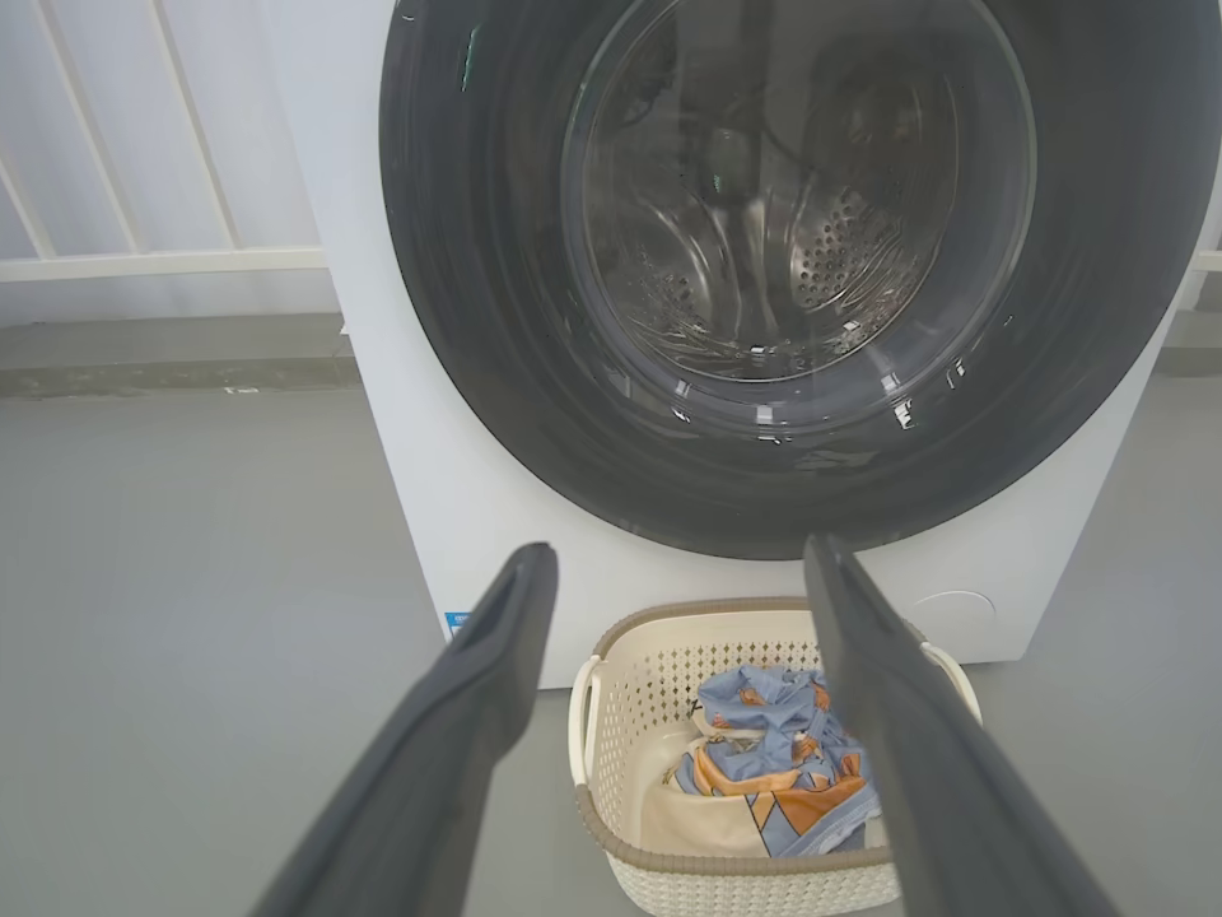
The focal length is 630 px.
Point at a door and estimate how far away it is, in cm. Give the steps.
Pixel: (1106, 317)
Edge pixels: (404, 280), (1180, 280)
Span in the image = 1180 - 404 = 776 px
True span ≈ 45.8 cm
Distance = focal length * true span / span in the image = 630 * 45.8 / 776 = 37.2 cm
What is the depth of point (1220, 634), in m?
0.689
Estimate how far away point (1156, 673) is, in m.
0.642
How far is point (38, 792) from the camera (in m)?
0.514
